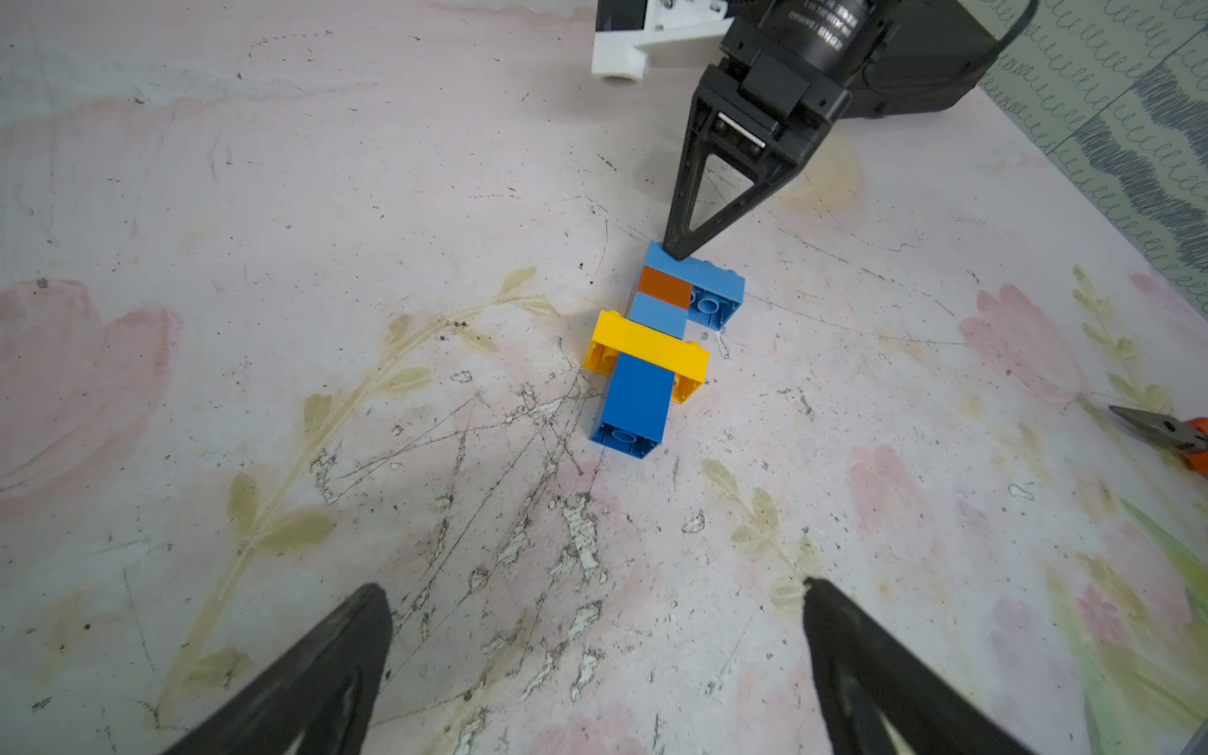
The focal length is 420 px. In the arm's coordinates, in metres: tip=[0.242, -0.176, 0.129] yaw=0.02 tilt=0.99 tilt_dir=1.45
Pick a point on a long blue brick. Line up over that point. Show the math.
Long blue brick: pixel (631, 423)
Going straight down, the gripper lands at: (547, 612)
Gap right in the image ≈ 0.035 m
Gap up in the image ≈ 0.076 m
Image right, in the arm's axes = (cos(yaw), sin(yaw)) = (cos(0.02), sin(0.02)) = (1.000, 0.020)
Image up, in the arm's axes = (-sin(yaw), cos(yaw)) = (-0.020, 1.000)
Move = gap right × image right + gap up × image up = 0.035 × (1.000, 0.020) + 0.076 × (-0.020, 1.000) = (0.033, 0.077) m
Target = tip + move = (0.242, -0.176) + (0.033, 0.077) = (0.275, -0.099) m
Distance to move = √(0.033² + 0.077²) = 0.084 m
Lined up before the move (within 0.02 m)? 0.084 ≥ 0.02, so no
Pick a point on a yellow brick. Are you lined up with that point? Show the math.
Yellow brick: pixel (618, 336)
Going straight down, the gripper lands at: (547, 612)
Gap right in the image ≈ 0.028 m
Gap up in the image ≈ 0.120 m
Image right, in the arm's axes = (cos(yaw), sin(yaw)) = (cos(0.02), sin(0.02)) = (1.000, 0.020)
Image up, in the arm's axes = (-sin(yaw), cos(yaw)) = (-0.020, 1.000)
Move = gap right × image right + gap up × image up = 0.028 × (1.000, 0.020) + 0.120 × (-0.020, 1.000) = (0.026, 0.121) m
Target = tip + move = (0.242, -0.176) + (0.026, 0.121) = (0.268, -0.055) m
Distance to move = √(0.026² + 0.121²) = 0.124 m
Lined up (within 0.02 m)? 0.124 ≥ 0.02, so no
